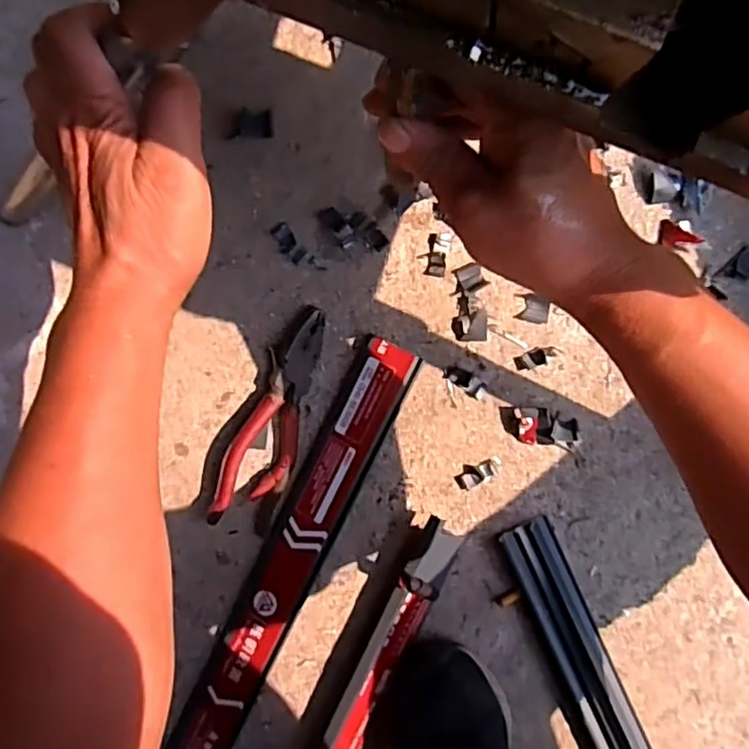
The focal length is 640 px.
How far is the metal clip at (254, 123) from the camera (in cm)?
52.7
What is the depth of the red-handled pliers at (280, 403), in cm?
54.2
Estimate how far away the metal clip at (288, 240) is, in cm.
53.9
